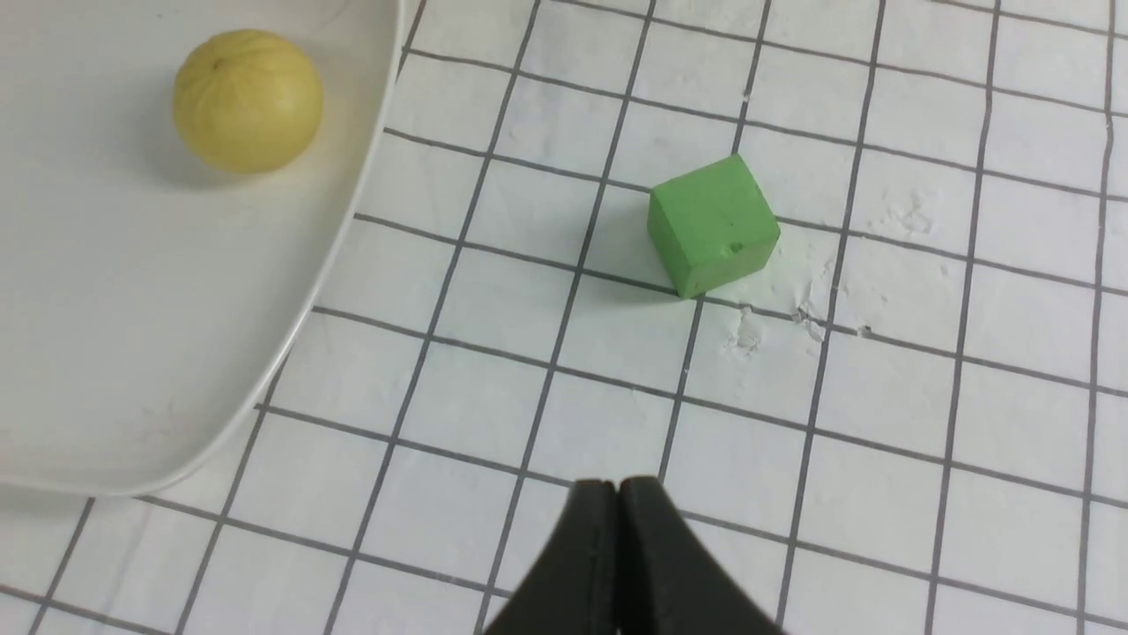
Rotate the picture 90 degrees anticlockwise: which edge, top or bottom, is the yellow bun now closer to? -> bottom
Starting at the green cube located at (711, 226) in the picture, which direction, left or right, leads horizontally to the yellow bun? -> left
